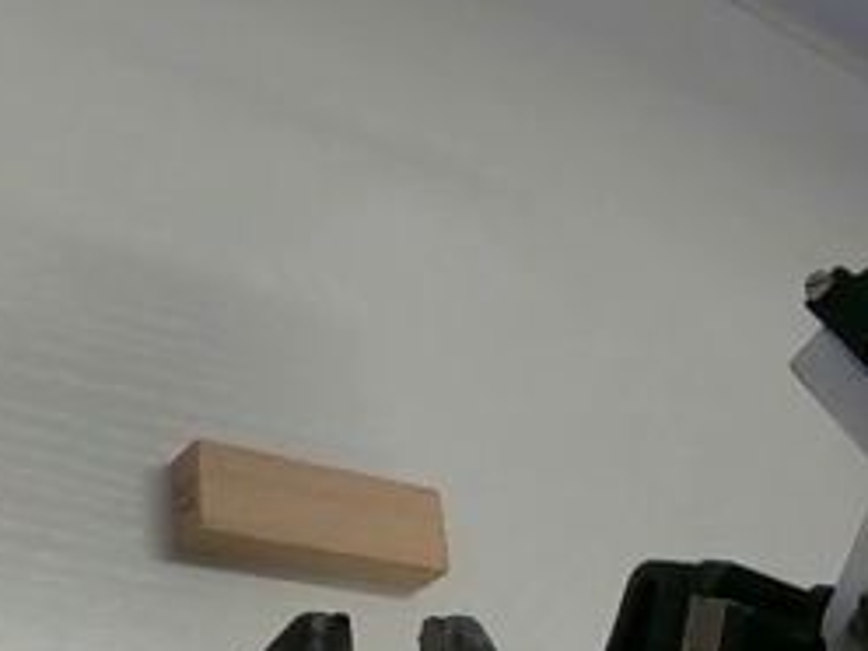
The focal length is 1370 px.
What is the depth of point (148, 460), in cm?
34.0
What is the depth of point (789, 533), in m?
0.499
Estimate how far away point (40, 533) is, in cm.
31.3
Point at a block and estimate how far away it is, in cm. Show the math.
Position in the image: (271, 512)
Opposite edges: (300, 572), (318, 468)
Span in pixels = √((318 − 300)² + (572 − 468)²) = 106 px
Actual span ≈ 2.7 cm
Depth = focal length × actual span / span in pixels = 1370 × 2.7 / 106 = 34.9 cm
